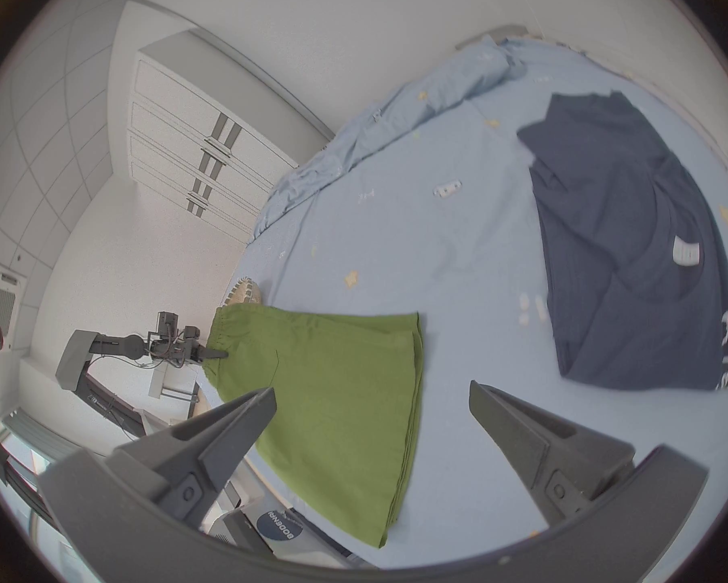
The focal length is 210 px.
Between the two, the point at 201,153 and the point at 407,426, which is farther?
the point at 201,153

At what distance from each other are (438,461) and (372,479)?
8.5 centimetres

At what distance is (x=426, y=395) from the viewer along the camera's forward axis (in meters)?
0.219

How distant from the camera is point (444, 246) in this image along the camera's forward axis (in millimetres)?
288

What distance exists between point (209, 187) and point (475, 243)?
7.309 ft

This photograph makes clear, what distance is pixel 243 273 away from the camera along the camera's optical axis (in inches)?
42.32

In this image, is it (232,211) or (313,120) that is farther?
(232,211)

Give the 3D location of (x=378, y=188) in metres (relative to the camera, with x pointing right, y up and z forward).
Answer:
(0.036, 0.250, 0.478)

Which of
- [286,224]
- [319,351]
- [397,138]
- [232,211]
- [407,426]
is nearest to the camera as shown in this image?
[407,426]

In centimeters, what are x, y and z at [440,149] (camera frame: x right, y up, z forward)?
(16.8, 30.8, 38.6)

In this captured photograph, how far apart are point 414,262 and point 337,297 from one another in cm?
16.5

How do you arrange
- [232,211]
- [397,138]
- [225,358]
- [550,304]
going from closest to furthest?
[550,304], [225,358], [397,138], [232,211]

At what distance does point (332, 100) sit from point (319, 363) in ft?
5.918

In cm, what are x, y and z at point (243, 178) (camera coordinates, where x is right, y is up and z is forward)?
(-98.9, 91.3, 143.8)

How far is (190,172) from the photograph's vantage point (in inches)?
53.65

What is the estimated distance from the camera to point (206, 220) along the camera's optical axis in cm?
202.9

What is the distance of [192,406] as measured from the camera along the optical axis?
2.545 m

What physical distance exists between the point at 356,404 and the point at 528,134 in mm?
507

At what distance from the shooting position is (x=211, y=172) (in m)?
1.376

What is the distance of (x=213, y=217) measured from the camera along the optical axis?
6.472 ft

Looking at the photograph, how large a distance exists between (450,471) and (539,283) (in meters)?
0.216

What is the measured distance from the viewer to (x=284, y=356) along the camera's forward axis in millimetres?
394

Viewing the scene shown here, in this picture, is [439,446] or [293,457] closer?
[439,446]
